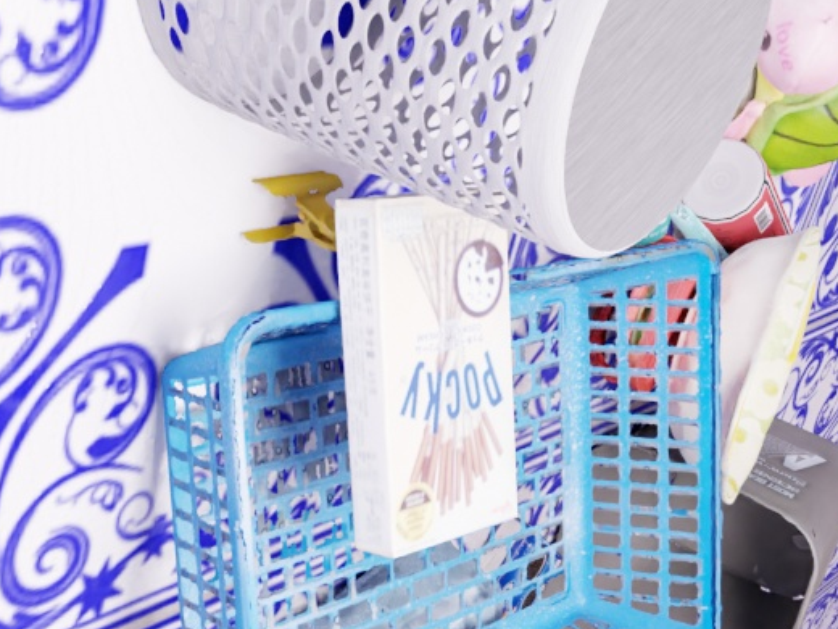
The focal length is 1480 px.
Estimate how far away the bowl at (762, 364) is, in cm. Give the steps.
Opposite edges: (738, 248), (733, 501)
True size across the view ≈ 16.7 cm
Apparent size = √((738 − 733)² + (501 − 248)²) = 253 px
Distance from the camera = focal length × true size / apparent size = 1480 × 16.7 / 253 = 97.7 cm
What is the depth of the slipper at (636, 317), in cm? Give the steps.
Opposite edges: (658, 231), (655, 389)
True size across the view ≈ 10.5 cm
Apparent size = √((658 − 655)² + (389 − 231)²) = 158 px
Distance from the camera = focal length × true size / apparent size = 1480 × 10.5 / 158 = 98.4 cm
